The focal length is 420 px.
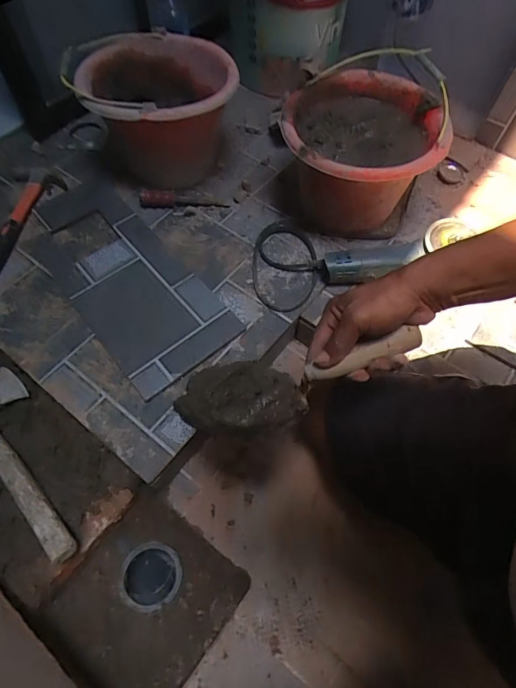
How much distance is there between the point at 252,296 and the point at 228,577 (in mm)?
465

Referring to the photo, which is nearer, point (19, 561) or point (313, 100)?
point (19, 561)

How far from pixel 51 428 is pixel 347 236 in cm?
64.2

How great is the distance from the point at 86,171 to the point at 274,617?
0.93 metres

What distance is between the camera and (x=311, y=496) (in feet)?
2.18

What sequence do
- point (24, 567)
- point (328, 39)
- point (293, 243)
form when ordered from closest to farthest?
point (24, 567), point (293, 243), point (328, 39)

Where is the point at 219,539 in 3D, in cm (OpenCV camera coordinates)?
(-6.0, 30.7, 65.4)

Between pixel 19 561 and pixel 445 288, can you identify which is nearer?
pixel 445 288

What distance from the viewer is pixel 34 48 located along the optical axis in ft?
2.77

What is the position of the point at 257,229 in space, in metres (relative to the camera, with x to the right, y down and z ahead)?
(-0.002, -0.231, 0.842)

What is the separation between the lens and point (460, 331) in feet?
2.41

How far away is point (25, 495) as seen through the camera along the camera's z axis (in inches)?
23.29

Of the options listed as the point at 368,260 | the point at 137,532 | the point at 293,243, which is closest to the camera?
the point at 137,532

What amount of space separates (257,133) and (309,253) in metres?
0.39

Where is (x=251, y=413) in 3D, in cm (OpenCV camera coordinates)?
(-0.7, 7.4, 44.1)

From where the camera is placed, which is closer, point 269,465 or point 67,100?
point 269,465

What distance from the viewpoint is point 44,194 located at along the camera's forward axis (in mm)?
887

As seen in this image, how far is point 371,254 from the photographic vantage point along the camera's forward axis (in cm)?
75.1

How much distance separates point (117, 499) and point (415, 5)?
49.43 inches

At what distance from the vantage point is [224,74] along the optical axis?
0.85 metres

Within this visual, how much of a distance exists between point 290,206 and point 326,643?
0.76 meters

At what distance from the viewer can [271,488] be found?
0.68 m

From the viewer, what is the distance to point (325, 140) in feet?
2.54
